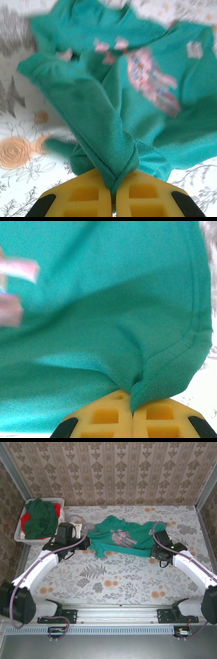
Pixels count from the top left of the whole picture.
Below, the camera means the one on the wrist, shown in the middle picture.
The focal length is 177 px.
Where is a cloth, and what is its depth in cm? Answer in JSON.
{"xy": [97, 311], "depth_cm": 20.1}
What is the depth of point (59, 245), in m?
0.21
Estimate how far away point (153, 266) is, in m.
0.20
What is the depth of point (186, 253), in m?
0.19
